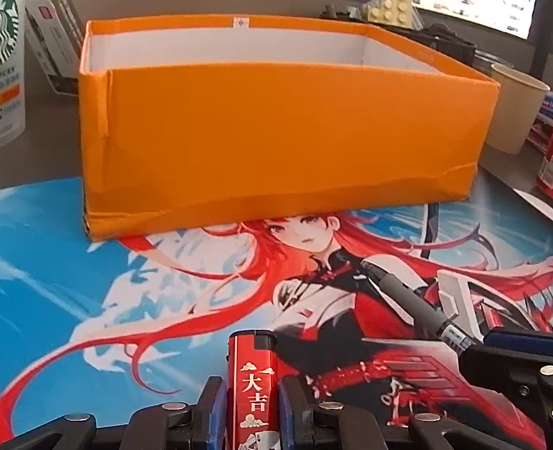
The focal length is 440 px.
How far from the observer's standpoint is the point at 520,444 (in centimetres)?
16.4

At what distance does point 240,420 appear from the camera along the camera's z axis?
0.405 ft

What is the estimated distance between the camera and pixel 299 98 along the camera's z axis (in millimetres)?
241

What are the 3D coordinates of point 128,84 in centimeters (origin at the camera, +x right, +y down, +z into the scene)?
(-7.3, -7.2, 20.7)

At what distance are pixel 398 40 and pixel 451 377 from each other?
329 mm

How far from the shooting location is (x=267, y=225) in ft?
0.930

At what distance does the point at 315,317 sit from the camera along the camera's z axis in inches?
8.69

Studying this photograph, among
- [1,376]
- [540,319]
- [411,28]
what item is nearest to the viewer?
[1,376]

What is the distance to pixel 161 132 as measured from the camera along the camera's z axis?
0.742 ft

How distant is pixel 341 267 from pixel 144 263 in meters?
0.112

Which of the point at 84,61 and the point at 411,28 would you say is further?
the point at 411,28

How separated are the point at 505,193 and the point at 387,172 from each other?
159 mm

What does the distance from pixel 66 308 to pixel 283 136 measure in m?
0.151

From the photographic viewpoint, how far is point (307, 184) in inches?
10.94

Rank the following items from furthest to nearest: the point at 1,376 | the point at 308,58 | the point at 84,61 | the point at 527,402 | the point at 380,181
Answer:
the point at 308,58, the point at 380,181, the point at 84,61, the point at 1,376, the point at 527,402

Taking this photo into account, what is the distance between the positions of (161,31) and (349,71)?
21.0 cm

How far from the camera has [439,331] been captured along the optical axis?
19.8 centimetres

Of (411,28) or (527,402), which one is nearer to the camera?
(527,402)

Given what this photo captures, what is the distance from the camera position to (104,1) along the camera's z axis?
454mm

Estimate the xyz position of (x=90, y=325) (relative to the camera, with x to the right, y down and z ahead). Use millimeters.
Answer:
(-90, 47, 197)

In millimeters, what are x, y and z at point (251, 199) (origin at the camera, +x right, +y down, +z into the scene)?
(-15, -16, 271)

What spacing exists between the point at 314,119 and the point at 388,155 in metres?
0.064

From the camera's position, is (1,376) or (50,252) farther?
(50,252)
